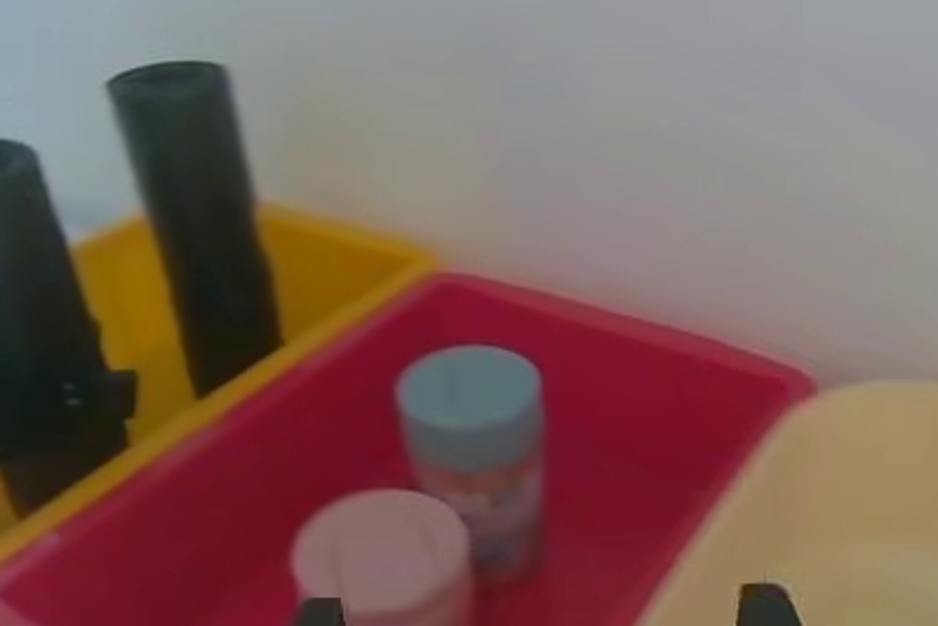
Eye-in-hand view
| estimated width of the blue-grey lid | 4.7 cm |
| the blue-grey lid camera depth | 31.3 cm |
